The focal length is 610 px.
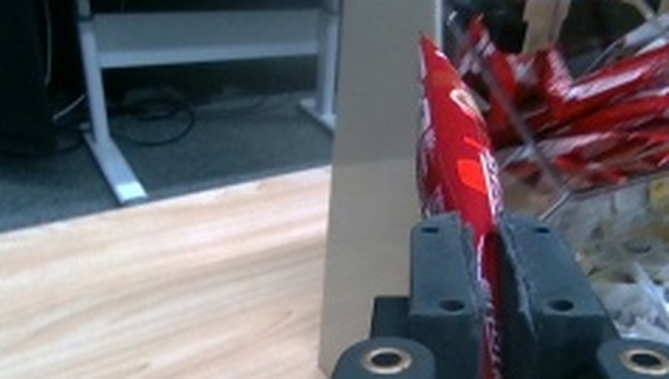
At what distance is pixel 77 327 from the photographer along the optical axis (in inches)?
15.94

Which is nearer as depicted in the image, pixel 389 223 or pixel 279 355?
pixel 389 223

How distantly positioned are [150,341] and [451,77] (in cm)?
30.6

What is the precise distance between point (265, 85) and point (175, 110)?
15.68 inches

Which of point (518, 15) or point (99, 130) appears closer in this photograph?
point (518, 15)

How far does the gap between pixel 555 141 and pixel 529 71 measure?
0.029 meters

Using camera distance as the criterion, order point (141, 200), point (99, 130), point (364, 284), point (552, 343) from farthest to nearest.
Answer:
1. point (99, 130)
2. point (141, 200)
3. point (364, 284)
4. point (552, 343)

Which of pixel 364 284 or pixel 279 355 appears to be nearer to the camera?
pixel 364 284

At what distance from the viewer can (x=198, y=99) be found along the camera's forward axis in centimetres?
231.3

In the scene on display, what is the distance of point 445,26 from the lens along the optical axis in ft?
0.737

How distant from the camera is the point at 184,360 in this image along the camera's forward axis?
1.268 feet

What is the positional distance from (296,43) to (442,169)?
206.5cm

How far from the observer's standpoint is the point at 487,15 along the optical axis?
23.7 cm

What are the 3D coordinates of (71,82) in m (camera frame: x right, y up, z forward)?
(-0.772, 0.313, 1.963)

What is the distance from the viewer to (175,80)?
2.361 meters

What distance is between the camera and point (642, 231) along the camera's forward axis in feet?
1.237

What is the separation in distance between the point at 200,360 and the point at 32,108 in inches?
55.34

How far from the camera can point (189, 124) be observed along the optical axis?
6.995 feet

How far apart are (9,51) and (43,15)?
37.5 centimetres

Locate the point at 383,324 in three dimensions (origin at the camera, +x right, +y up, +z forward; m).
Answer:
(0.007, -0.019, 0.086)

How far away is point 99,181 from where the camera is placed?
178.3 centimetres

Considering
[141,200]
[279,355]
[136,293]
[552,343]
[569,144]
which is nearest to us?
[552,343]

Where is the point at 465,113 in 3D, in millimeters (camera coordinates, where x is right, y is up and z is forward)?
(31, 18, 143)
